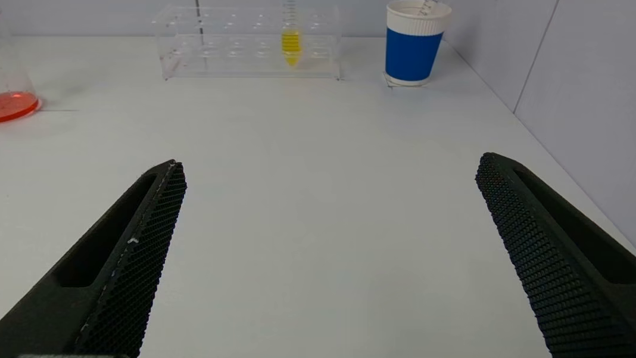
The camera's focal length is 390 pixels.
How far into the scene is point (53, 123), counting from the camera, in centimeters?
41.2 centimeters.
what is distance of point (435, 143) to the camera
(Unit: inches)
15.9 inches.
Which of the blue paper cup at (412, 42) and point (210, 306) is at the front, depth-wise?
Point (210, 306).
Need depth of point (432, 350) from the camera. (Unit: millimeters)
226 millimeters.
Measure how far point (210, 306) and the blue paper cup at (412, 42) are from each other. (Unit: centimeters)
38.1 centimeters.
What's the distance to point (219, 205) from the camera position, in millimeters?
318 millimeters.
